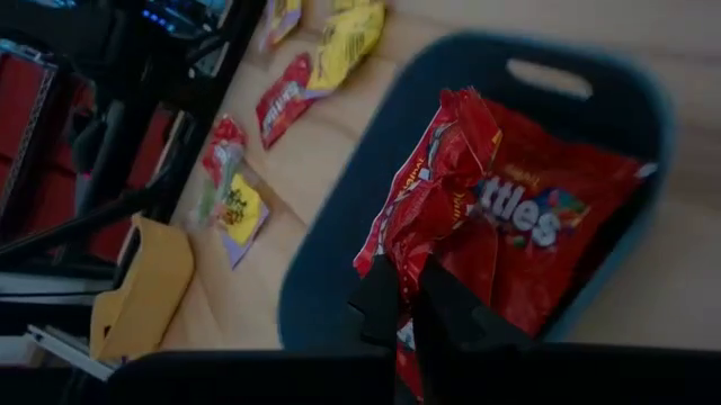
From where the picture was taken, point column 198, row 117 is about 48.9 cm away.
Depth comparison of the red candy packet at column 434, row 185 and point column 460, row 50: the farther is point column 460, row 50.
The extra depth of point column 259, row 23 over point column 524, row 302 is 35.1 cm.
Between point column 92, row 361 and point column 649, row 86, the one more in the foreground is point column 649, row 86.
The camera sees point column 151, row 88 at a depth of 44.4 cm.
